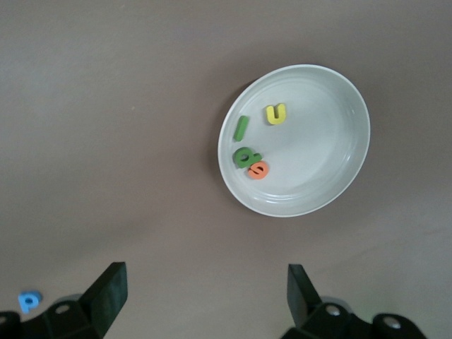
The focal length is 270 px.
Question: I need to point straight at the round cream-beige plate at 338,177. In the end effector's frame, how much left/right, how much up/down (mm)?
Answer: right: 168 / up: 24

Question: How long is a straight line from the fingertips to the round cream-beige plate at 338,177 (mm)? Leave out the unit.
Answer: 278

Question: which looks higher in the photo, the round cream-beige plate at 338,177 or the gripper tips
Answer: the round cream-beige plate at 338,177

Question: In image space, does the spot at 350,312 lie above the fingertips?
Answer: no

